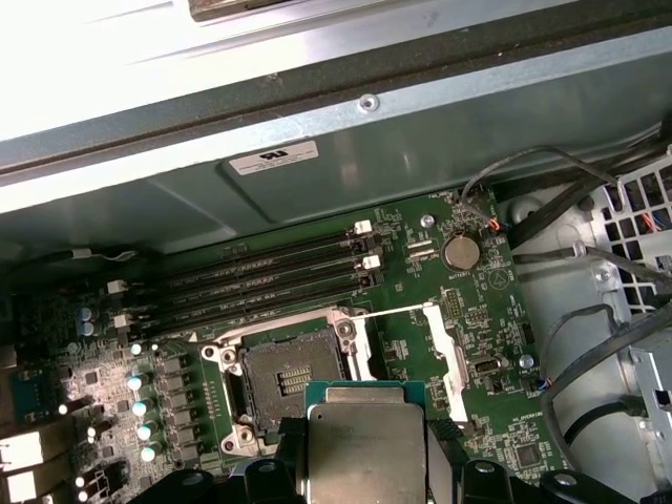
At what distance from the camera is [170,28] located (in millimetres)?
289

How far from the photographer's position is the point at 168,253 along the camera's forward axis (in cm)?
25.5

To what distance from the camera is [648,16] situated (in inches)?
4.11

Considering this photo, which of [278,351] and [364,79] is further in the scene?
[278,351]

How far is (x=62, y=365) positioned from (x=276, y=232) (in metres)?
0.155

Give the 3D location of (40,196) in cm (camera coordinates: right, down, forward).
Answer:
(-7.8, -1.6, 10.8)

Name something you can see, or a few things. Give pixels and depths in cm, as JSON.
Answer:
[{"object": "round coin-cell battery", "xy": [458, 250], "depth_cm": 24.6}, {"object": "green motherboard", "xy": [404, 336], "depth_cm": 24.7}, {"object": "cpu cover", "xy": [449, 361], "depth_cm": 24.4}]

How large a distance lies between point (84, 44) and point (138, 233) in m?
0.179

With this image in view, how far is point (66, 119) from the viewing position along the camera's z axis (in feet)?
0.935

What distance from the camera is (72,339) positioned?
25.3cm

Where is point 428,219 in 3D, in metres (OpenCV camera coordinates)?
(0.056, -0.023, 0.252)

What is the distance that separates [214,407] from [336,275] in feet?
0.352

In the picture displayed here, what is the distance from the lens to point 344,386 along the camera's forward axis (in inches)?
5.91

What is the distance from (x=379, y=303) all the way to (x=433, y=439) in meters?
0.121

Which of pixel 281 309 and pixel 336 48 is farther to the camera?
pixel 336 48

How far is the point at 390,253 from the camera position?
0.827ft

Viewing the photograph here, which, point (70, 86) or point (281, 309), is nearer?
point (281, 309)

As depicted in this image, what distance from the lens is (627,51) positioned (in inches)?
4.13
